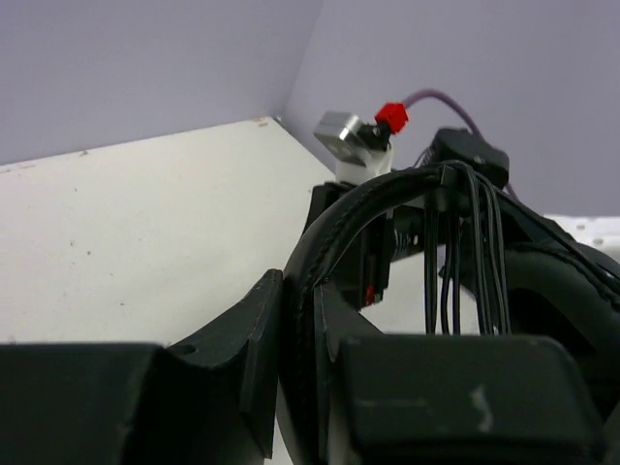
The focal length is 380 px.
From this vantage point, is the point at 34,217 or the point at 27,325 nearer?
the point at 27,325

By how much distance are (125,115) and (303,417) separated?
685 mm

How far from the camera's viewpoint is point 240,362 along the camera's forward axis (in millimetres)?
66

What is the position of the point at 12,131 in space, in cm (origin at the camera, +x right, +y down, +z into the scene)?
(-43.1, -15.2, 53.6)

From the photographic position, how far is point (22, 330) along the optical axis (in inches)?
16.62

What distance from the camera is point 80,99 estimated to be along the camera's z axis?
577mm

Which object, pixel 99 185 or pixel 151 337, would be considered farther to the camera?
pixel 99 185

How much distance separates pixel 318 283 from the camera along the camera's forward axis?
124 millimetres

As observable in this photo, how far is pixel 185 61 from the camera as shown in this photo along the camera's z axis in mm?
663

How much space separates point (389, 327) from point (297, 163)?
42.0 centimetres

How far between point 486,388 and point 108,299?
0.53 metres

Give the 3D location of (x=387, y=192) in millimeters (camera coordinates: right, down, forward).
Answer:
(29, -18, 150)

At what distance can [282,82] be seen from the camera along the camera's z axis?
0.89 m

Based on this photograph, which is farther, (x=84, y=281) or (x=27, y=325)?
(x=84, y=281)

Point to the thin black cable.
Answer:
(456, 276)

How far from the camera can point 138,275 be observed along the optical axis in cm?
52.1

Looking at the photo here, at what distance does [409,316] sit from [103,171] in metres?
0.57

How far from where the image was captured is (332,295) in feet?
0.37
